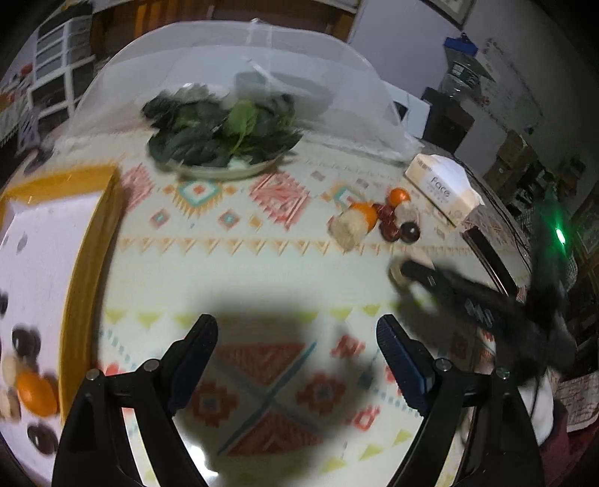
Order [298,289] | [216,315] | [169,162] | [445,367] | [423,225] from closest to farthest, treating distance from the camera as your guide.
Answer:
[445,367], [216,315], [298,289], [169,162], [423,225]

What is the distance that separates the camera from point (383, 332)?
0.104m

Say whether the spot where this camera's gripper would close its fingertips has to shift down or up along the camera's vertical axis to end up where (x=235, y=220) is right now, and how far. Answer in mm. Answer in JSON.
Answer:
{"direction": "up", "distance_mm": 67}

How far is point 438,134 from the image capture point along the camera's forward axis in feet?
3.787

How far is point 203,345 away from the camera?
91 mm

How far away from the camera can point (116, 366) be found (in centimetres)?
10.9

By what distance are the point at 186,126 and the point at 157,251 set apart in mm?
155

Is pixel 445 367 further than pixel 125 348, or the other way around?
pixel 125 348

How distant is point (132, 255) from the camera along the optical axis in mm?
162

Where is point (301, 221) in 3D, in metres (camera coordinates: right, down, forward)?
(0.004, -0.033, 0.235)

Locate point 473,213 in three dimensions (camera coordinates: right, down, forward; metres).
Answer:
(0.392, -0.090, 0.401)

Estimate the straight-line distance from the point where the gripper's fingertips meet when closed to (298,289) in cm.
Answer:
5.8

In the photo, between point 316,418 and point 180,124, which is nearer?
point 316,418

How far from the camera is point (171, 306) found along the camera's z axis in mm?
150

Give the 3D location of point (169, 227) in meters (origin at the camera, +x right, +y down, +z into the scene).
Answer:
(-0.119, -0.025, 0.189)

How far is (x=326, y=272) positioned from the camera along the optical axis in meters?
0.206

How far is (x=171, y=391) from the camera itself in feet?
0.198

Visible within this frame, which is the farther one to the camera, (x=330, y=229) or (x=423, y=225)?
(x=423, y=225)

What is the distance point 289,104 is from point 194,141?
0.156 metres

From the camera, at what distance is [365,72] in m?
0.314

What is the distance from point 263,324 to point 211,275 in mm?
57

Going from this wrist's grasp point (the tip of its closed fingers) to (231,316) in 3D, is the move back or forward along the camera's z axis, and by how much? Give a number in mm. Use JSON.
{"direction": "forward", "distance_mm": 29}

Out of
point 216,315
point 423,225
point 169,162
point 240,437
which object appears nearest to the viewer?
point 240,437

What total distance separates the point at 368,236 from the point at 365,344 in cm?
12.4

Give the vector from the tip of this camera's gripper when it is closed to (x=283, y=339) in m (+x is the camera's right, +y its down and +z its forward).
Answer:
(-0.010, 0.028, 0.029)

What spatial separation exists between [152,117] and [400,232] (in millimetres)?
337

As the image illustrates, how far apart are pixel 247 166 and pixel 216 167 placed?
3.8cm
